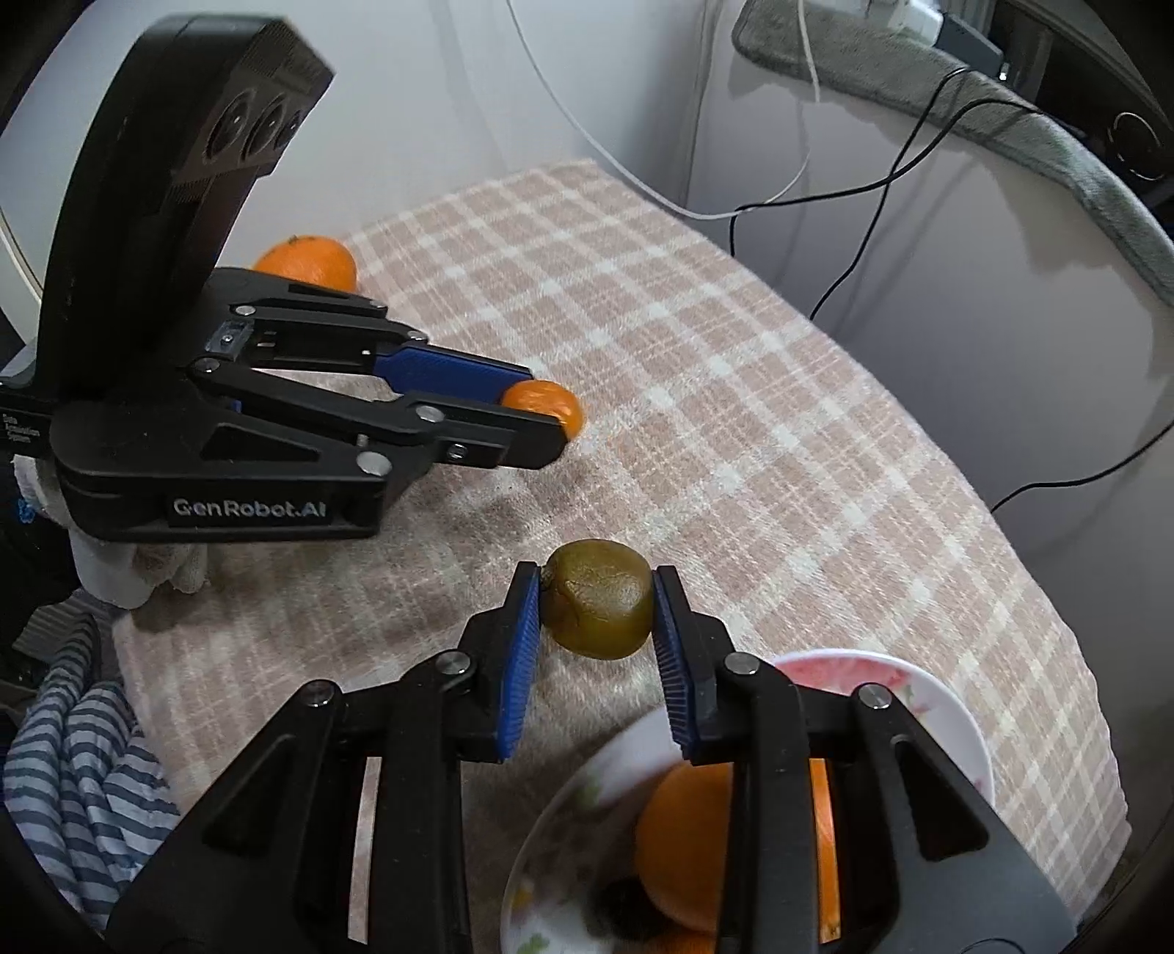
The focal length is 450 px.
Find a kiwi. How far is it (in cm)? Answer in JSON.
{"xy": [598, 607], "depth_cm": 11.1}
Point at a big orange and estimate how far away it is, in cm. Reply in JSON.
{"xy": [682, 845], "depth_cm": 7.6}
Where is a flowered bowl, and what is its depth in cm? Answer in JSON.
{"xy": [939, 705], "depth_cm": 10.7}
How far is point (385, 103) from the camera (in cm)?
22.4
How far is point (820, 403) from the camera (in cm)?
20.9
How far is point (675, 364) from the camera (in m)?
0.21
